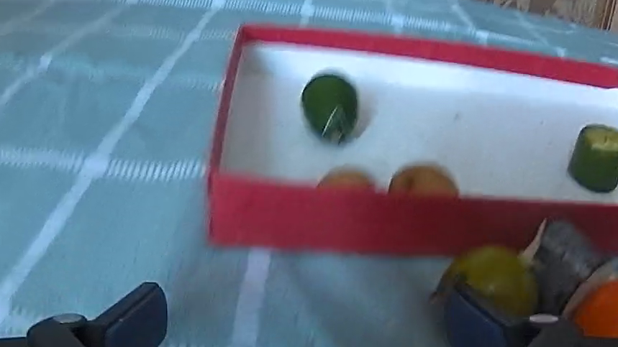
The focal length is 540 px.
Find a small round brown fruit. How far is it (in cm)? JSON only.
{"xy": [419, 177], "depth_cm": 21.6}
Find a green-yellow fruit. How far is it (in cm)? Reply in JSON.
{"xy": [495, 271], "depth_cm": 16.1}
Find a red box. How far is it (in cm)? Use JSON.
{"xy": [255, 210], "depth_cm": 19.2}
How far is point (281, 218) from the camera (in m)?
0.195
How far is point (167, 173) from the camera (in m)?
0.245
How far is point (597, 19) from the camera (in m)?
0.957
